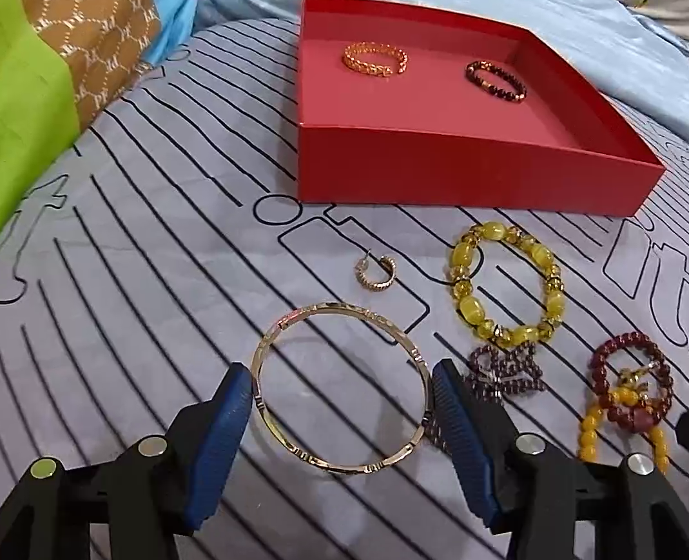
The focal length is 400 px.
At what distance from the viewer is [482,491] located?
0.07 meters

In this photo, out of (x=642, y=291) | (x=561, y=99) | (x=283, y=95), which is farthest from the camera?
(x=561, y=99)

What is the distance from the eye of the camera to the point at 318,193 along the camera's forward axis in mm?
198

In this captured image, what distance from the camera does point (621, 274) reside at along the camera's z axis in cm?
20.1

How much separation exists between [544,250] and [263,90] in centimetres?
22.5

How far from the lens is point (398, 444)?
142 millimetres

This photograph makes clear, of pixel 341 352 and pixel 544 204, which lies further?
pixel 544 204

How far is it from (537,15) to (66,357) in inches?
25.77

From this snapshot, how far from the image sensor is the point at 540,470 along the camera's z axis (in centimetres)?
6.6

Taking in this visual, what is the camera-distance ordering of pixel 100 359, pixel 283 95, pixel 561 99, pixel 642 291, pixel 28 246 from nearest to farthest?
1. pixel 100 359
2. pixel 28 246
3. pixel 642 291
4. pixel 283 95
5. pixel 561 99

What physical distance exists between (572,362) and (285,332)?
136mm

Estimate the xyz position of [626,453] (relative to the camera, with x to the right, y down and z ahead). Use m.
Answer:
(0.135, 0.084, 0.141)

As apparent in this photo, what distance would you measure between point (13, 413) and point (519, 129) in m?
0.37

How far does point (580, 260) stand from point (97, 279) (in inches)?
10.25

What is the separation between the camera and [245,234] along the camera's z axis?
0.622 ft

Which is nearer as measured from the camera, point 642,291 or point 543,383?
point 543,383

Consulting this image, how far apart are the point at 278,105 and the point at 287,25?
0.17m

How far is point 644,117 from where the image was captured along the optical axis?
0.36 meters

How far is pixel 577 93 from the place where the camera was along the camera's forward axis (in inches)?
10.70

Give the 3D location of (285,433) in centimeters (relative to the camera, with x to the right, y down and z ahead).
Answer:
(-2.2, 5.8, 14.0)

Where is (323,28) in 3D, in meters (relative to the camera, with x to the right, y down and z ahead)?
(-0.019, -0.239, 0.322)

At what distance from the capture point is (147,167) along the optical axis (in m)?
0.21
